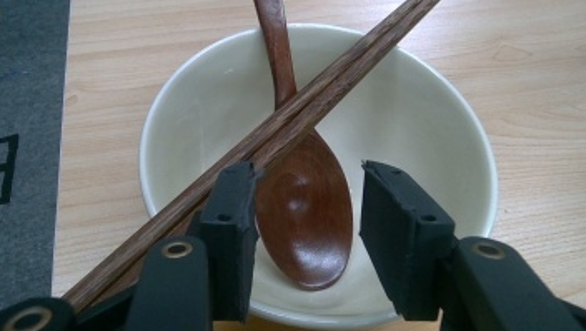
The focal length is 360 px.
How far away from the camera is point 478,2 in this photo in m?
0.297

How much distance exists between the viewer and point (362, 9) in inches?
10.96

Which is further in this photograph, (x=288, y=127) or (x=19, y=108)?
(x=19, y=108)

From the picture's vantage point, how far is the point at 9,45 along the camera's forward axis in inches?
40.06

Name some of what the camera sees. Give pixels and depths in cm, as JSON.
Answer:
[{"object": "cream bowl", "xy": [418, 122], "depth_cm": 15.7}, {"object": "wooden spoon", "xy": [305, 213], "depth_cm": 15.3}, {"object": "chopsticks", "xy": [293, 117], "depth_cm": 11.8}]

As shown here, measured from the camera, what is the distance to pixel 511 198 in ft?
0.667

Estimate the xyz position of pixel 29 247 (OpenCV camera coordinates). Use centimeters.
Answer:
(-56.8, 17.5, 73.7)

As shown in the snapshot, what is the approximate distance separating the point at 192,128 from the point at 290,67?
0.047 m

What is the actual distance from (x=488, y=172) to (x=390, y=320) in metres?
0.070

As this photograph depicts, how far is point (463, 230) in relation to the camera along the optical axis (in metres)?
0.120

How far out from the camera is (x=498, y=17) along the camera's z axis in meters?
0.289

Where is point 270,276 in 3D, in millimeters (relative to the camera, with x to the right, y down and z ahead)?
(-10, 48, 156)

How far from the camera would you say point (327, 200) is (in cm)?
15.6

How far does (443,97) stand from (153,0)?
0.220 meters

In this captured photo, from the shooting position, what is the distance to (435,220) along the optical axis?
76mm

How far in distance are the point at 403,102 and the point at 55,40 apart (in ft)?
3.999

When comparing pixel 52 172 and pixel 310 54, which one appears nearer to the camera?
pixel 310 54

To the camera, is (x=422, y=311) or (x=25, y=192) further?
(x=25, y=192)
